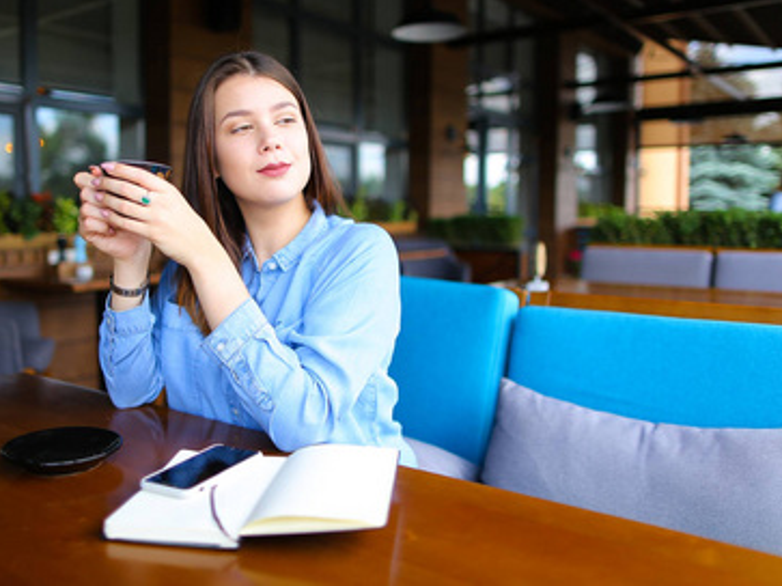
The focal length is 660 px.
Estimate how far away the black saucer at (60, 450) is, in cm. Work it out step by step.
Edge pixels: (0, 456), (121, 444)
Physical size ≈ 16.9 cm
Apparent size = √((121 − 0)² + (456 − 444)²) = 122 px
Distance from the camera = focal length × physical size / apparent size = 660 × 16.9 / 122 = 91.4 cm
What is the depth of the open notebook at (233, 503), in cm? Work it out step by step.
Edge pixels: (106, 518), (388, 518)
Physical size ≈ 30.7 cm
Apparent size = 388 − 106 = 282 px
Distance from the camera = focal length × physical size / apparent size = 660 × 30.7 / 282 = 71.9 cm
